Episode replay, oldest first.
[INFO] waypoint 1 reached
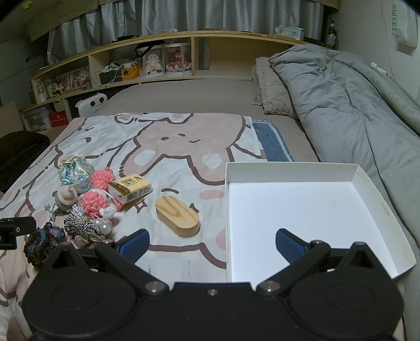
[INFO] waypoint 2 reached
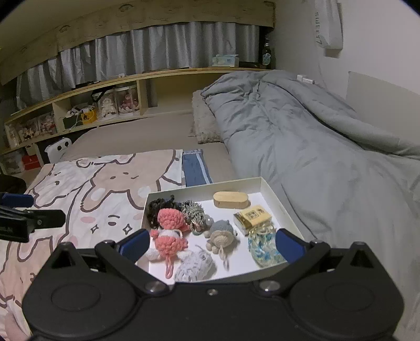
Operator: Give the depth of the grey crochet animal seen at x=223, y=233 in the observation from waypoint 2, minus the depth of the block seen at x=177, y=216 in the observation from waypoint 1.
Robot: 5.5cm.
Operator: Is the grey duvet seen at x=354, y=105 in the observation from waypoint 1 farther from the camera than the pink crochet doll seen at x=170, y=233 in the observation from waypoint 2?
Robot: Yes.
